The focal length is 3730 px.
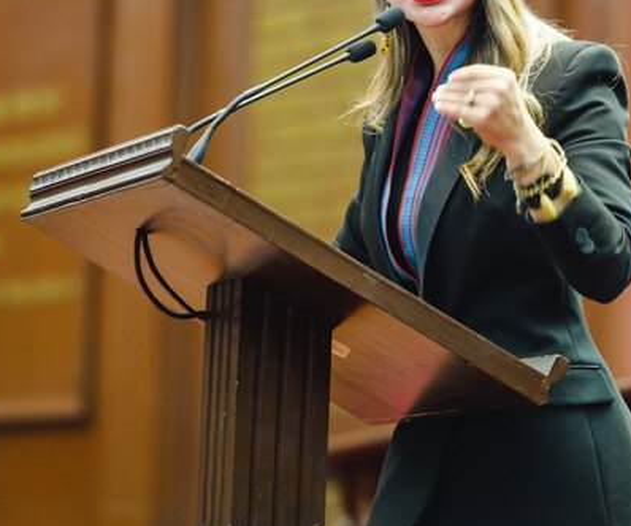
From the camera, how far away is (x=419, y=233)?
12.8ft

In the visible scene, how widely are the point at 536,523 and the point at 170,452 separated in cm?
851

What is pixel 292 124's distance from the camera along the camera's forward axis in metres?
12.0

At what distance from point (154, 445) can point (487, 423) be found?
837 cm

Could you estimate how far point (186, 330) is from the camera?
12.3m

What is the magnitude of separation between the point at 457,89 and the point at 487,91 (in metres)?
0.04

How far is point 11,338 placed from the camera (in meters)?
13.1

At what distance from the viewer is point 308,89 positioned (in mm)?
12001

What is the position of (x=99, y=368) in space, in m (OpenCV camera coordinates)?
(-0.73, 0.35, 12.58)

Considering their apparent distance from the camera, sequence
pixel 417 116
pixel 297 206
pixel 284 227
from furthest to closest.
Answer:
pixel 297 206 → pixel 417 116 → pixel 284 227

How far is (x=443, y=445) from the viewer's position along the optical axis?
3872mm

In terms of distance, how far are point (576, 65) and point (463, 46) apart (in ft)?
0.67

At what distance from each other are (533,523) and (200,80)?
893 centimetres

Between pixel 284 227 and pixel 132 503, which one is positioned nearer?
pixel 284 227

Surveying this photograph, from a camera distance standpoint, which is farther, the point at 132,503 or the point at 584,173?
the point at 132,503

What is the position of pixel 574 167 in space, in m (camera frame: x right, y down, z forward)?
(0.26, -0.10, 3.76)

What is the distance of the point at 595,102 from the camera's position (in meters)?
3.85

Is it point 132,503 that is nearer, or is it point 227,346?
point 227,346

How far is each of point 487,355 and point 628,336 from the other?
23.2ft

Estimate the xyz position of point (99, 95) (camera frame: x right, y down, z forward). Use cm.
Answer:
(-75, -58, 1288)

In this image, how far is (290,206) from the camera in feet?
38.9

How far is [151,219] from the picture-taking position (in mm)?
3587

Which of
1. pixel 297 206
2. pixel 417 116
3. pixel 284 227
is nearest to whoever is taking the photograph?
pixel 284 227
